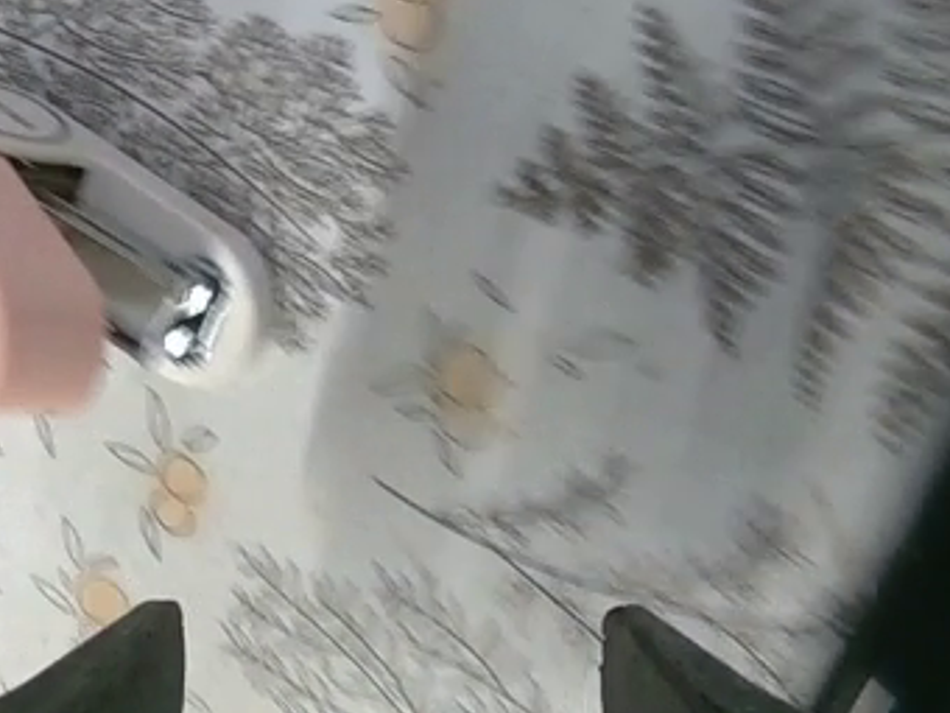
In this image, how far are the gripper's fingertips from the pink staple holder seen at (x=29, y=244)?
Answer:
Right now, the pink staple holder seen at (x=29, y=244) is 72 millimetres from the gripper tips.
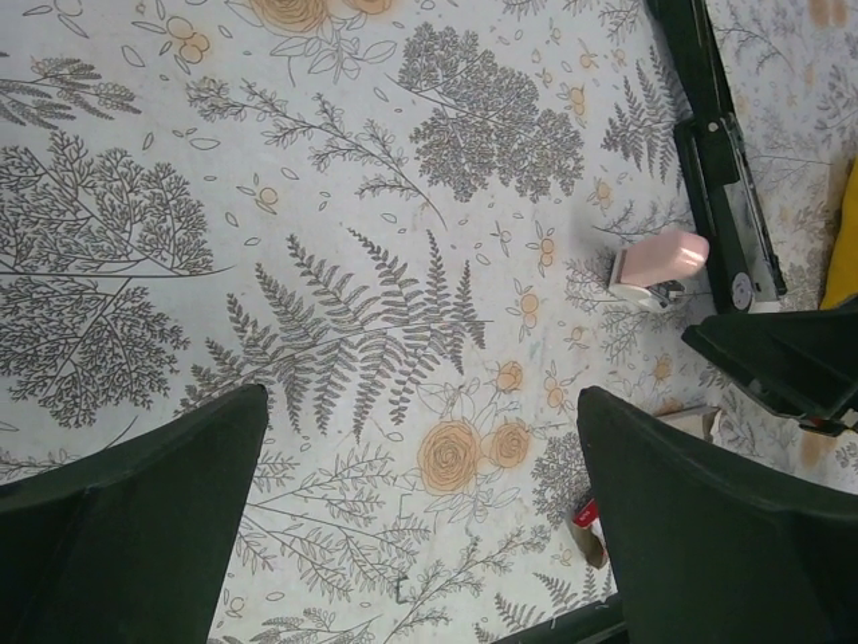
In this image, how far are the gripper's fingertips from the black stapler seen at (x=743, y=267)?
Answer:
Right now, the black stapler seen at (x=743, y=267) is 337 millimetres from the gripper tips.
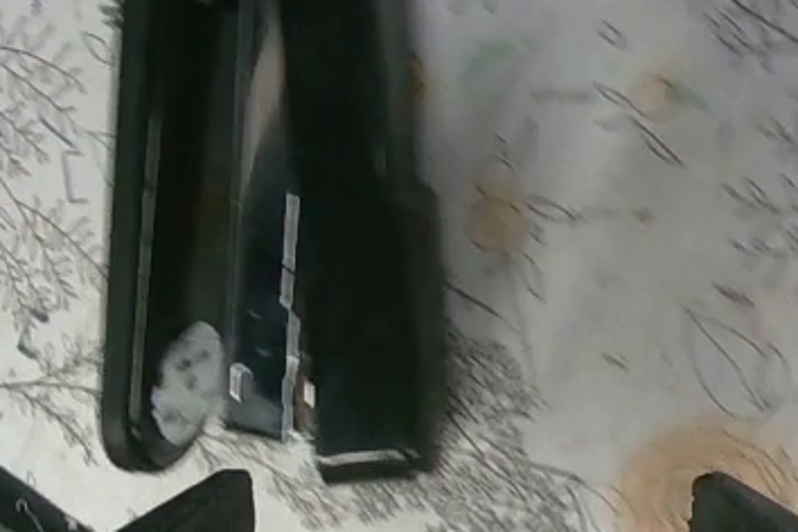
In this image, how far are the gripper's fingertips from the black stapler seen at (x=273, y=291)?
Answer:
Right now, the black stapler seen at (x=273, y=291) is 68 millimetres from the gripper tips.
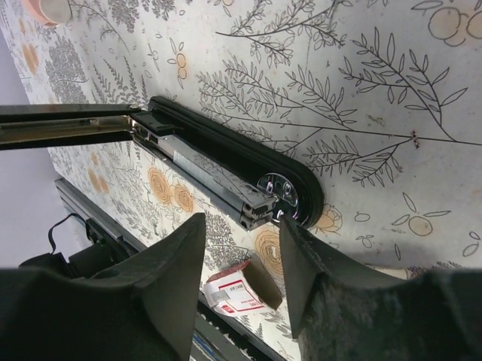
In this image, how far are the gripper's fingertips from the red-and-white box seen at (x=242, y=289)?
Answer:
Right now, the red-and-white box seen at (x=242, y=289) is 87 millimetres from the gripper tips.
